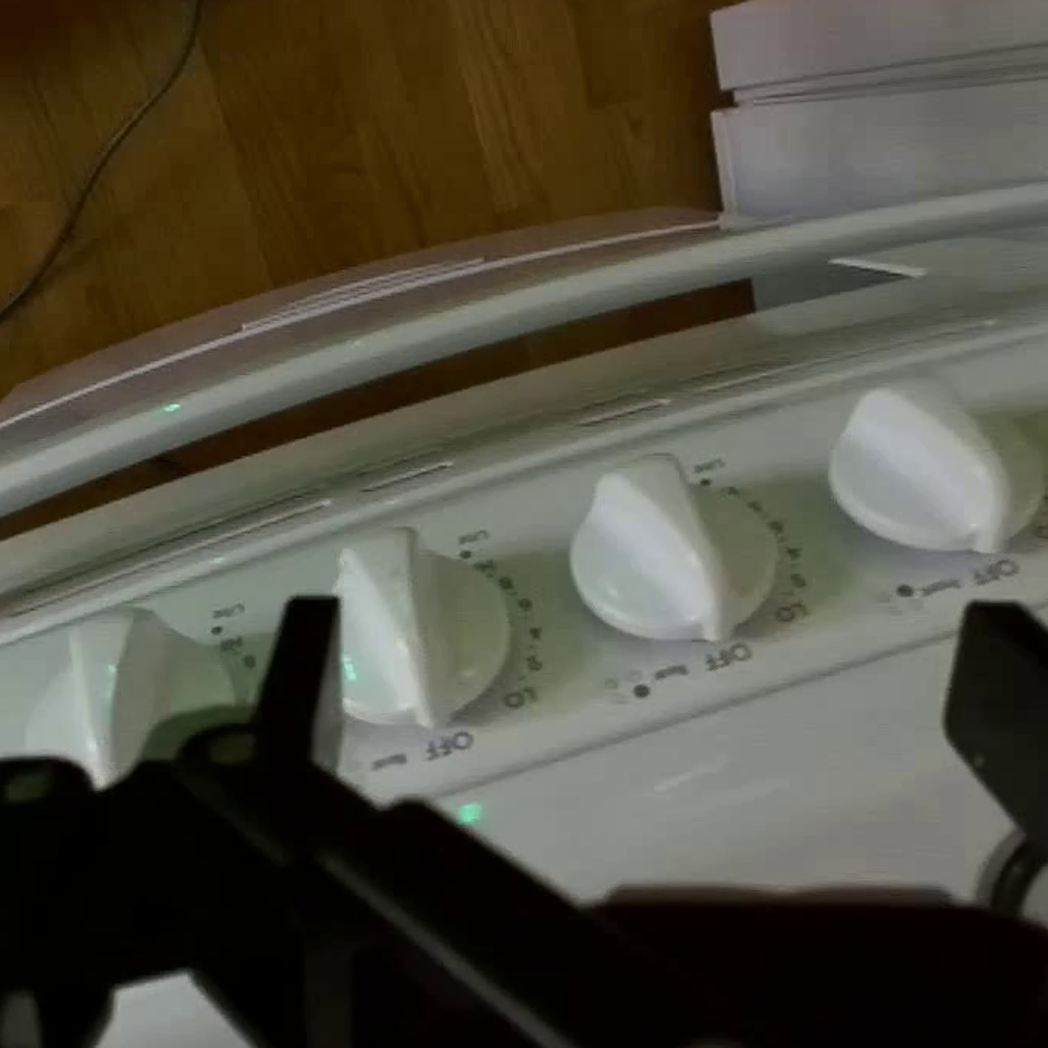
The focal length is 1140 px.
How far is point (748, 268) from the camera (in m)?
0.37
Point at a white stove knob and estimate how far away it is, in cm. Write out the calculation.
Pixel: (670, 544)
Opposite edges: (591, 506), (749, 614)
Size in the image = √((749 - 591)² + (614 - 506)²) = 191 px
Real size ≈ 4.8 cm
Depth = focal length × real size / size in the image = 1140 × 4.8 / 191 = 28.6 cm
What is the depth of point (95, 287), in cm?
108.8
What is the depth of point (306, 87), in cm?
106.6
